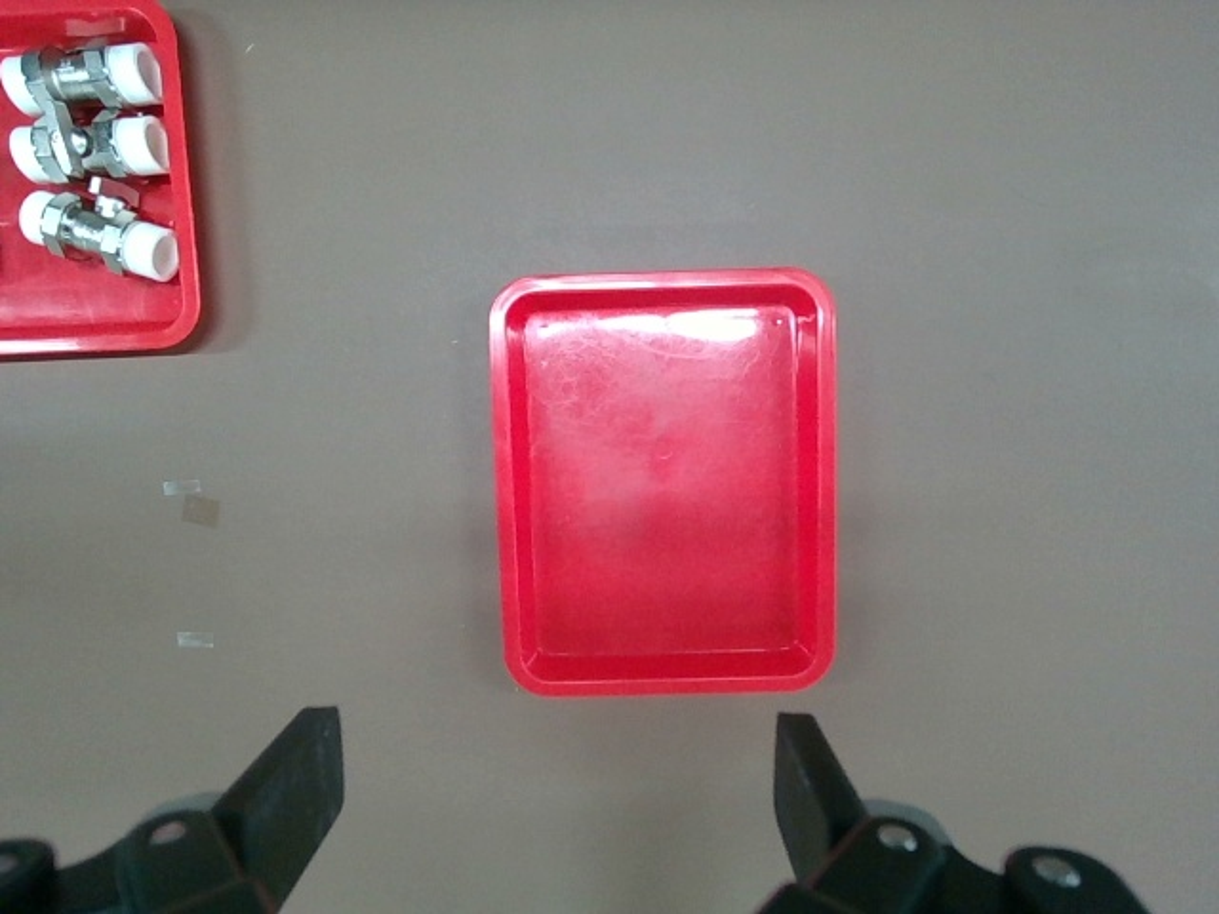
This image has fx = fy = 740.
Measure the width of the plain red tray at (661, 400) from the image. 26.0 centimeters
